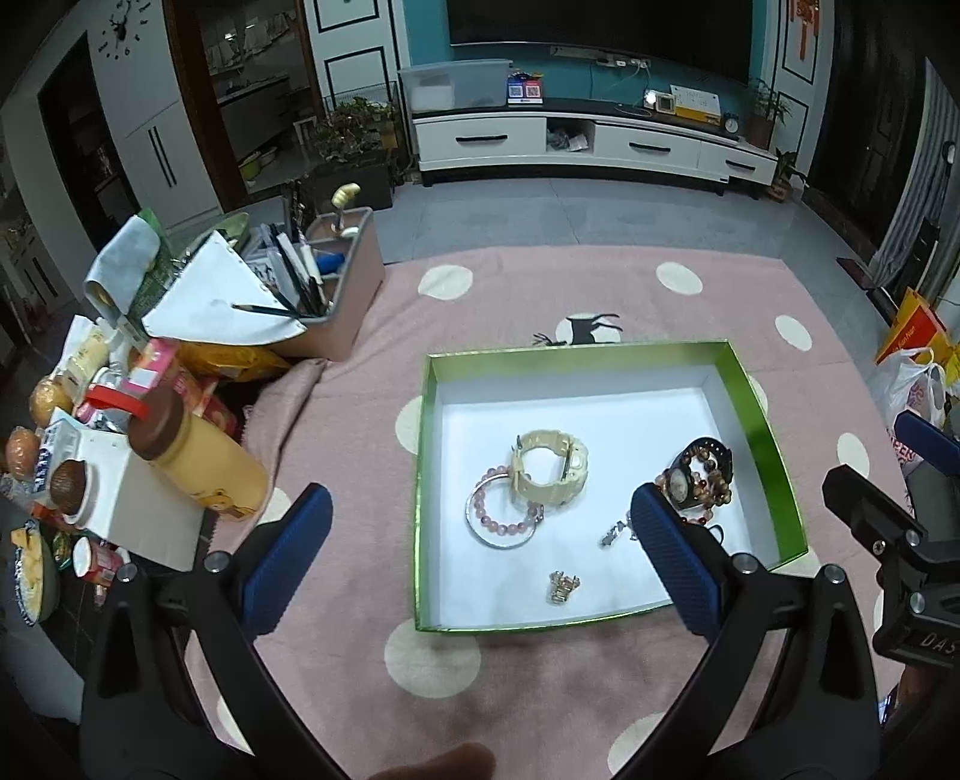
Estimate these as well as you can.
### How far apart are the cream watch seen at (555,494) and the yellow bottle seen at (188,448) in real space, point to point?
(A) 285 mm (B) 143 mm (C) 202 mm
(A) 285 mm

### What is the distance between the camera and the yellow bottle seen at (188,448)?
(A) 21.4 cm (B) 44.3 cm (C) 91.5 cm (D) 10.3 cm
(A) 21.4 cm

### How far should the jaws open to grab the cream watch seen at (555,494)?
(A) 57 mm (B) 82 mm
(A) 57 mm

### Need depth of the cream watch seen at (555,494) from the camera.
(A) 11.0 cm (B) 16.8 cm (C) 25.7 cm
(C) 25.7 cm

